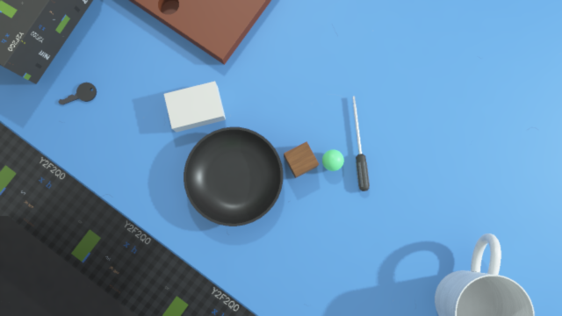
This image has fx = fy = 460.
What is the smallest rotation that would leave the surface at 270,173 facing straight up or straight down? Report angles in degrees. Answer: around 38 degrees
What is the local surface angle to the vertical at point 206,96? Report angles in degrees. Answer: around 90 degrees
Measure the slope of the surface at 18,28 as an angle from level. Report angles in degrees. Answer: around 0 degrees
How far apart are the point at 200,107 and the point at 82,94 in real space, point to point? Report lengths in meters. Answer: around 0.150 m
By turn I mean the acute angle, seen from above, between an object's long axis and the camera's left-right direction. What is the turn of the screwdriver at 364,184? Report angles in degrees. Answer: around 84 degrees
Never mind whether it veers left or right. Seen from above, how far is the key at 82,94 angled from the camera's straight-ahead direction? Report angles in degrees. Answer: around 77 degrees
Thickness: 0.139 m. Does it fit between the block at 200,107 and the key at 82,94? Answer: no
